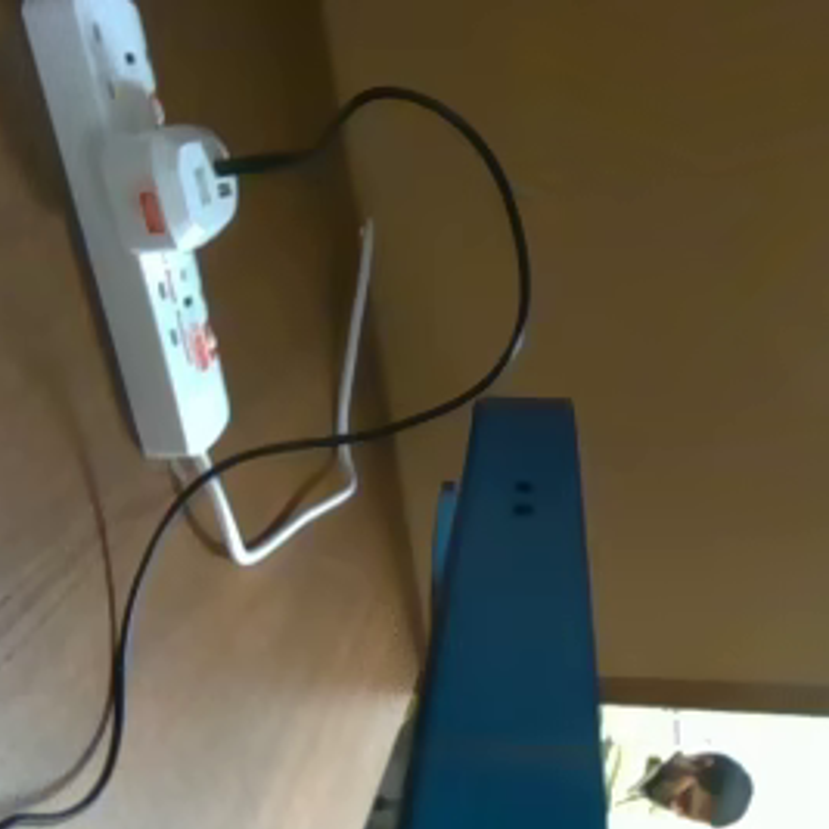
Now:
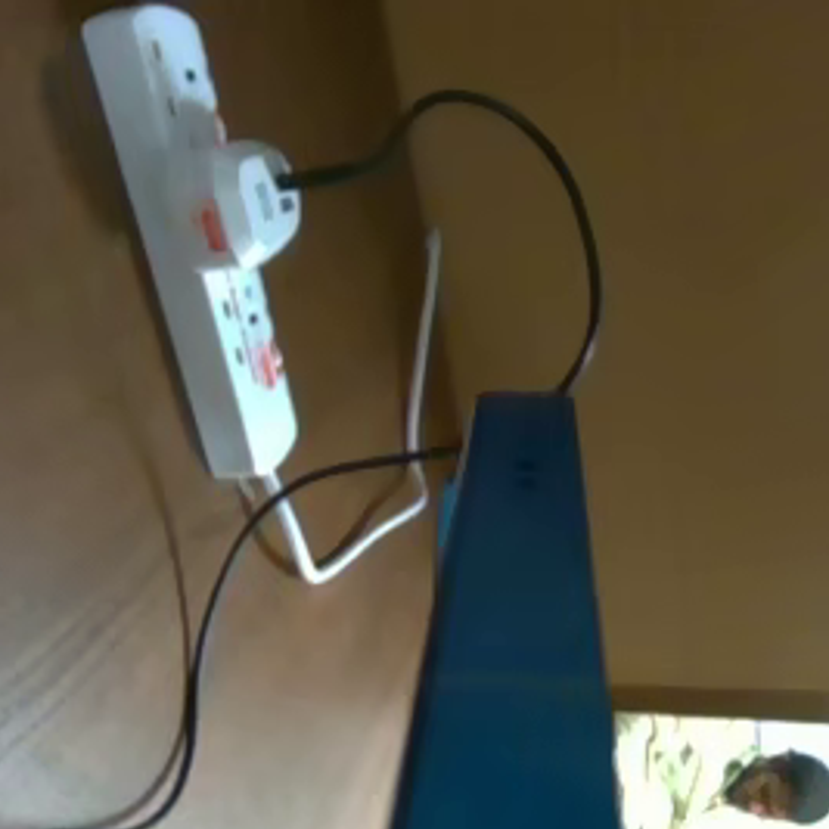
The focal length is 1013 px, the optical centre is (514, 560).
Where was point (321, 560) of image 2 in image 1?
[251, 542]
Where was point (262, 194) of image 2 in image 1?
[200, 178]
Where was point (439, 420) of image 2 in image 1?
[370, 405]
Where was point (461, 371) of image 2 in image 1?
[392, 358]
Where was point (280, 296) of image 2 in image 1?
[217, 280]
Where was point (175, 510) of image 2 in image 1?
[107, 488]
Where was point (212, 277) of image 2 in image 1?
[148, 259]
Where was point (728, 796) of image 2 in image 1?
[646, 791]
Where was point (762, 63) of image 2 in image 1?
[688, 73]
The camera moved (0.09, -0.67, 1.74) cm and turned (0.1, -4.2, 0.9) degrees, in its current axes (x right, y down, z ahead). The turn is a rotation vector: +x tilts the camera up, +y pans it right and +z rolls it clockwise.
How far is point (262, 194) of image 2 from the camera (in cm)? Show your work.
Match in image 1: (200, 178)
Lens distortion: small
Without the rotation = (200, 178) rotated by (-0.1, 4.2, -0.9) degrees = (274, 192)
Parallax in x = 274 − 262 = 12 px
Pixels from centre = 274 − 514 = -240 px
Depth = (focal length × move right − pixels from centre × move ahead) / parallax = (1013 × 0.09 − (-240) × 1.74) / 12 = (91.17 − (-417.6)) / 12 = 508.77 / 12 = 42.4 cm
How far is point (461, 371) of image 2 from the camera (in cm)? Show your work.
Match in image 1: (392, 358)
Lens distortion: small
Without the rotation = (392, 358) rotated by (-0.1, 4.2, -0.9) degrees = (464, 362)
Parallax in y = 362 − 371 = -9 px, too small to triangulate
Depth ≈ 86.8 cm
